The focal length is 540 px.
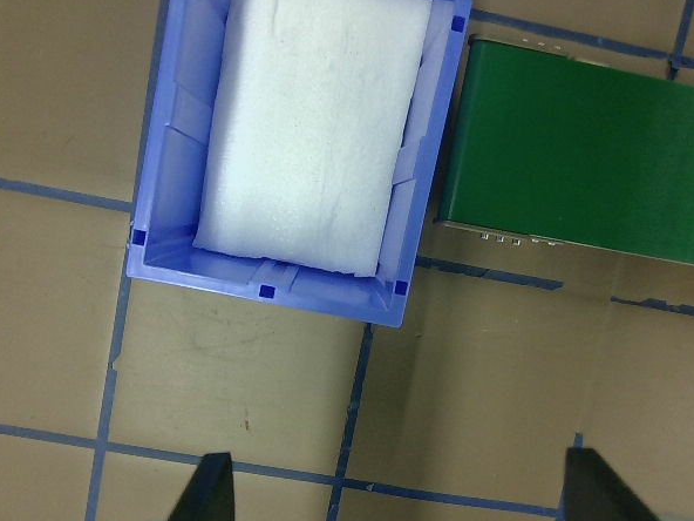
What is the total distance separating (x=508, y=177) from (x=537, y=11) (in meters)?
0.181

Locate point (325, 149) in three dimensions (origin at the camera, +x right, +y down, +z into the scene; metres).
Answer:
(-0.019, -0.099, 0.488)

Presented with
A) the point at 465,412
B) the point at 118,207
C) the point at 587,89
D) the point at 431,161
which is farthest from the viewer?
the point at 465,412

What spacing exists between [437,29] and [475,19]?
11.1 cm

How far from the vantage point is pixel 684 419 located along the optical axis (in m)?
0.568

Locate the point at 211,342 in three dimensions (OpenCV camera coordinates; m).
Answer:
(-0.133, 0.080, 0.533)

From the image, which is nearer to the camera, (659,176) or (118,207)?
(659,176)

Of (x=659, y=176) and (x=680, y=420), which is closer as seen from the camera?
(x=659, y=176)

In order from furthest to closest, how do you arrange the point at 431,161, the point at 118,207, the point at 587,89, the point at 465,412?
1. the point at 465,412
2. the point at 118,207
3. the point at 587,89
4. the point at 431,161

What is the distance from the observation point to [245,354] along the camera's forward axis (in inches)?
21.12

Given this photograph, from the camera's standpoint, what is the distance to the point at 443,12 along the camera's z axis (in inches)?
16.47

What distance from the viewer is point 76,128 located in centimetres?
50.7

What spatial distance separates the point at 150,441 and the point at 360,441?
0.210 metres

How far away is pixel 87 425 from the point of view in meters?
0.537

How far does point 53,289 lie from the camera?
1.710 ft

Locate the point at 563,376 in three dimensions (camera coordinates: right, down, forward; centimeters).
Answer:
(22.2, 11.9, 55.5)

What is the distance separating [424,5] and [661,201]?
0.879 ft

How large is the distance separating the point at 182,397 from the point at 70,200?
21.6 centimetres

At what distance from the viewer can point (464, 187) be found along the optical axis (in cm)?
45.7

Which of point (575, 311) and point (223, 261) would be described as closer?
point (223, 261)

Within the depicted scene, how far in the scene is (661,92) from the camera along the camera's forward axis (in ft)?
1.504

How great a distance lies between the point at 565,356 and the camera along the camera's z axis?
1.814ft

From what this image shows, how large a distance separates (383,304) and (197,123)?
0.210 m
